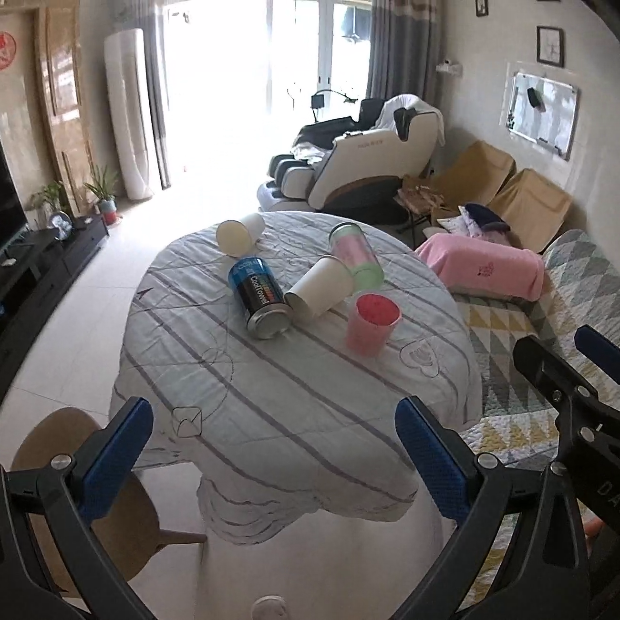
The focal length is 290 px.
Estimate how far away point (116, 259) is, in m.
1.780
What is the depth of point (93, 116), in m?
1.727
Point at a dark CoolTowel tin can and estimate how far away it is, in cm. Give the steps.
Location: (253, 283)
Edge pixels: (242, 305), (279, 286)
Size in pixels = √((279 − 242)² + (305 − 286)²) = 42 px
True size ≈ 5.4 cm
Distance = focal length × true size / size in pixels = 290 × 5.4 / 42 = 37.3 cm
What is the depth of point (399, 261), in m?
0.532
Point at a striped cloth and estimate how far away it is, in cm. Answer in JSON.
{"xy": [284, 425], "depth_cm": 30.8}
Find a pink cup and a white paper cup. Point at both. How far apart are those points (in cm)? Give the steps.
Pink cup: at (380, 311), depth ≈ 37.5 cm
White paper cup: at (327, 283), depth ≈ 40.0 cm
Difference in the image plane ≈ 7.9 cm
Depth difference = 40.0 − 37.5 = 2.5 cm
Distance = √(difference in the image plane² + depth difference²) = √(7.9² + 2.5²) = 8.3 cm
